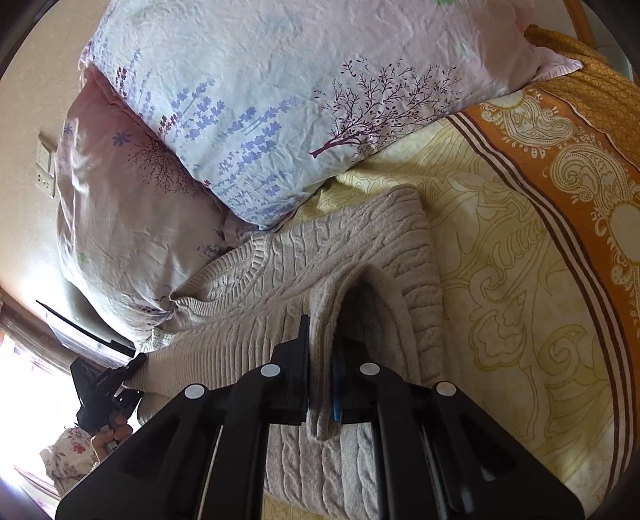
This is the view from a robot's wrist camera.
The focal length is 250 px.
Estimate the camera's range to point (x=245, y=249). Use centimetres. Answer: Roughly 29.6 centimetres
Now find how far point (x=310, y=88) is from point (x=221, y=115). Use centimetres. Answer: Roughly 7.7 centimetres
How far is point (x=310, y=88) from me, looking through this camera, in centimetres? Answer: Roughly 14.4 centimetres
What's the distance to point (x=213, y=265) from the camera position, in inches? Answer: Roughly 12.5 inches
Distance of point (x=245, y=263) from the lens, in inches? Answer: Roughly 11.3 inches
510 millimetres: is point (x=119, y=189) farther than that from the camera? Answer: No
